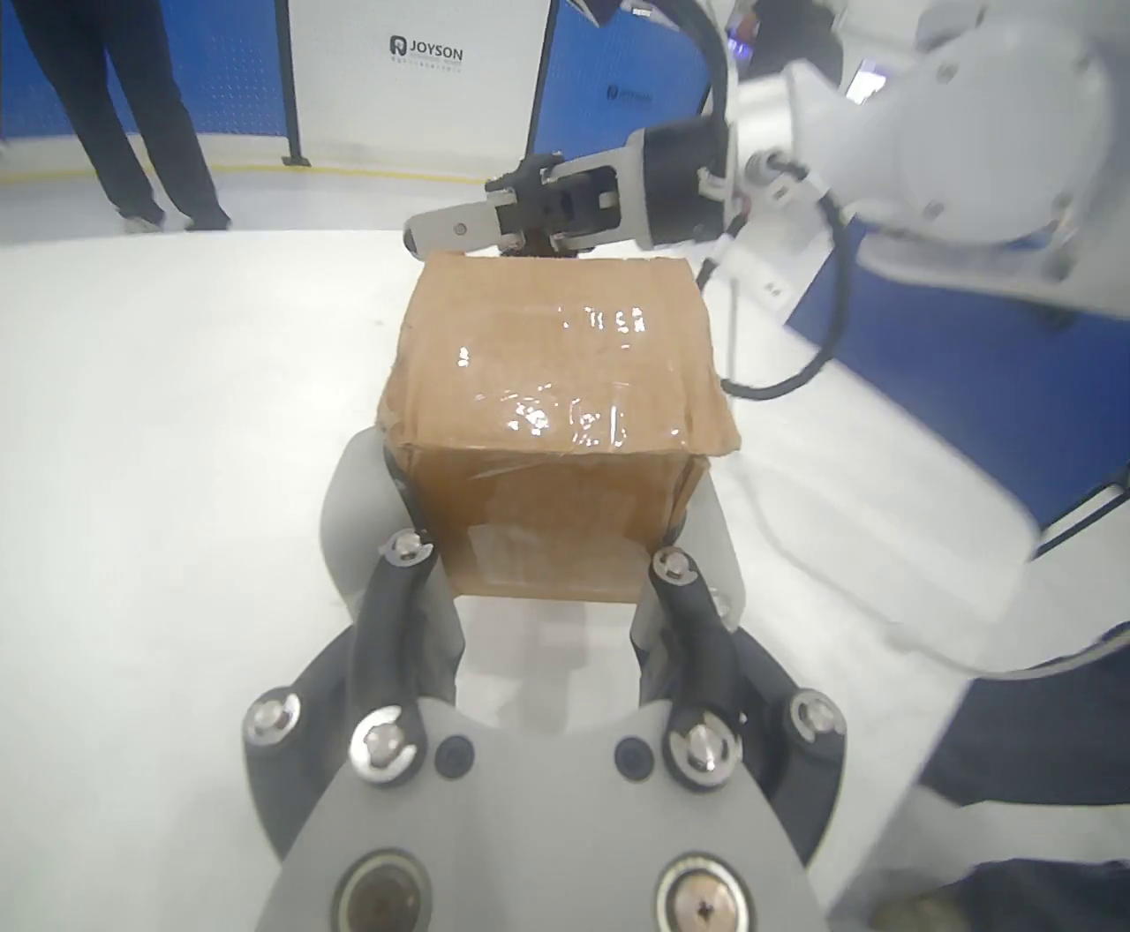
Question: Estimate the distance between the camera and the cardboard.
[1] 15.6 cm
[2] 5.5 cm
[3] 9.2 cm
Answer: 3

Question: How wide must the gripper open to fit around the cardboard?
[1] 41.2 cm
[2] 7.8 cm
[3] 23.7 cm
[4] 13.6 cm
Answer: 2

